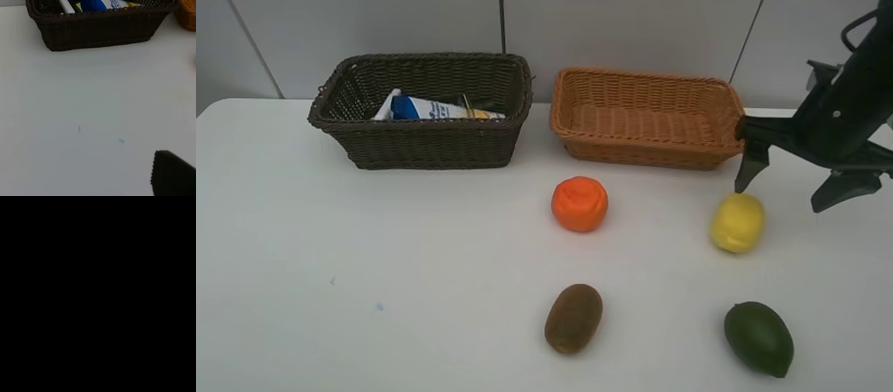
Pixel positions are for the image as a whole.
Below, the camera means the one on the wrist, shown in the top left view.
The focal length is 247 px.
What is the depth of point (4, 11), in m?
0.63
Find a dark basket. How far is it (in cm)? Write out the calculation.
Location: (98, 30)
Edge pixels: (36, 25), (159, 25)
Size in the image = 159 - 36 = 123 px
Actual size: about 25.6 cm
Depth = focal length * actual size / size in the image = 247 * 25.6 / 123 = 51.4 cm
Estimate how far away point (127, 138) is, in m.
0.42
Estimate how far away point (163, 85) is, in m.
0.49
